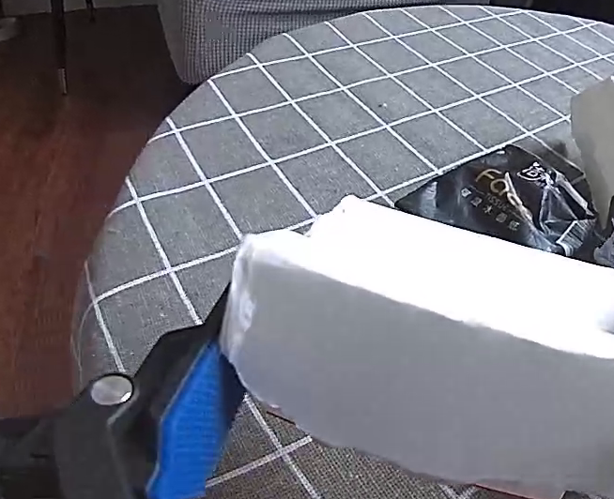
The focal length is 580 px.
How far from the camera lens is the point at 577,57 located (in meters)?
0.350

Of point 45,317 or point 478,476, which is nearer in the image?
point 478,476

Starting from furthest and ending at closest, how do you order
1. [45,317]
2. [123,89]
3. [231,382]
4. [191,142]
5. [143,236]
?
[123,89] → [45,317] → [191,142] → [143,236] → [231,382]

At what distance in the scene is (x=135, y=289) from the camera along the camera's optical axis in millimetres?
210

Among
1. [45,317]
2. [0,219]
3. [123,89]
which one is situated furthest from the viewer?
[123,89]

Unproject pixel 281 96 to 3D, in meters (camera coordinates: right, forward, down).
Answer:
(-0.015, 0.301, -0.081)

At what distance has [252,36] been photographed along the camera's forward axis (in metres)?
1.022

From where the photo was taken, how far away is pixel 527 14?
399 mm

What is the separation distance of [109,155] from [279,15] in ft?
1.420

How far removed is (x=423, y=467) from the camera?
0.088 metres

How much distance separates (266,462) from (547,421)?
0.105 metres

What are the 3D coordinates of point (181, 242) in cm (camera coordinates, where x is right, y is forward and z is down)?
(-5.0, 22.7, -0.1)

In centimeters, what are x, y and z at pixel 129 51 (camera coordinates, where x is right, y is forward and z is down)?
(-47.7, 137.8, -47.5)

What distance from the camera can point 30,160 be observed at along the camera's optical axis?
108.0 centimetres

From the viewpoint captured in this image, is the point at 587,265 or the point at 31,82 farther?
the point at 31,82

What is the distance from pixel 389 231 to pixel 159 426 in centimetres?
6.9

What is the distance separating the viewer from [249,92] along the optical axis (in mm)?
303

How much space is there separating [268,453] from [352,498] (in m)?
0.028

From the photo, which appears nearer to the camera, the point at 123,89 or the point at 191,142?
the point at 191,142

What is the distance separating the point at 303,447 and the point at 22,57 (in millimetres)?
1520

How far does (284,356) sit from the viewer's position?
0.095 metres

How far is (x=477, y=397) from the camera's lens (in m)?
0.085

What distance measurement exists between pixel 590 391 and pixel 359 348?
3.6 cm
